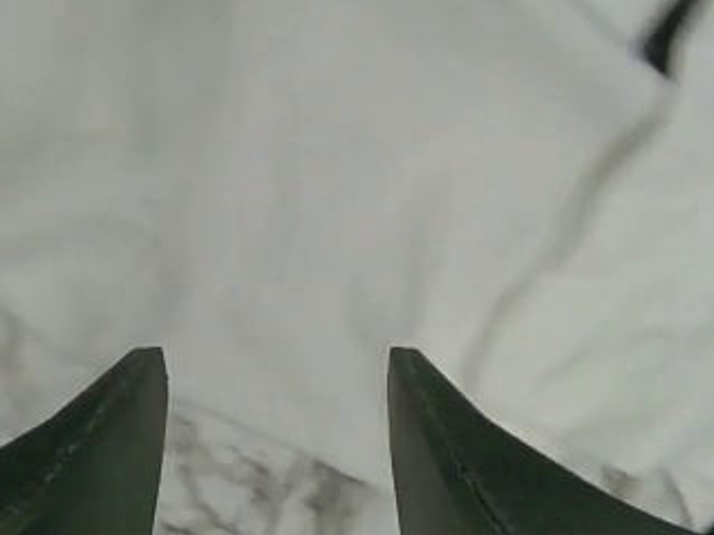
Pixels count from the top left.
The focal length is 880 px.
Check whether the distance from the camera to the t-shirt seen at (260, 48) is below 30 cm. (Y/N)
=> Y.
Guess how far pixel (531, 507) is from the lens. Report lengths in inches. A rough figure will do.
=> About 3 in from the camera.
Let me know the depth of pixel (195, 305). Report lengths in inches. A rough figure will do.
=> Approximately 10 in.
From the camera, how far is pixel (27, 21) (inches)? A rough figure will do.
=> I'd say 9 in.
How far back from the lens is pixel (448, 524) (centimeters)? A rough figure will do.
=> Roughly 9 cm.
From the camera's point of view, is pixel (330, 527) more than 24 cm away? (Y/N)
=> Y.
